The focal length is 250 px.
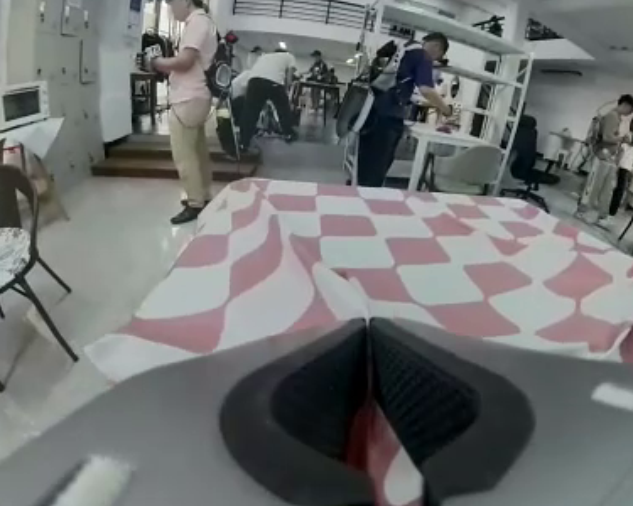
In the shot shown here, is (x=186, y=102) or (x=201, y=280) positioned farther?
(x=186, y=102)

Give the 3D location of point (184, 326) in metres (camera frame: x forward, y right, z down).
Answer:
(0.221, -0.115, 0.067)

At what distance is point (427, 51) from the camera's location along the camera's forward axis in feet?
4.590

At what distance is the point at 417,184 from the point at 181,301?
1.860 m

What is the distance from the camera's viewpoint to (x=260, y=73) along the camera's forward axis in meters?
2.203

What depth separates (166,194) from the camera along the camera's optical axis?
2303 mm

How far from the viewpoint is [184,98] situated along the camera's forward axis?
1.377 metres

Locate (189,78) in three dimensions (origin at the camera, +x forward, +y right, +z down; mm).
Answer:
(1323, -856, -1041)

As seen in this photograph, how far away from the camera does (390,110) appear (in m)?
1.573

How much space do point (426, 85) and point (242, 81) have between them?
2354mm

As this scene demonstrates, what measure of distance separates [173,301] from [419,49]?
78.55 inches

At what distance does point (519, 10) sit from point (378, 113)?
9.601 ft

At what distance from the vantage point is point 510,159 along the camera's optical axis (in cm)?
249.6

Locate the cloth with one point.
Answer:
[384, 444]

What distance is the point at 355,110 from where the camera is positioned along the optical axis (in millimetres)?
1635

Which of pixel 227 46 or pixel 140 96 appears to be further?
pixel 140 96

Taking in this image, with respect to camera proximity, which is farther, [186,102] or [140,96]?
[140,96]

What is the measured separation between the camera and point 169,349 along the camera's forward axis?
202 mm
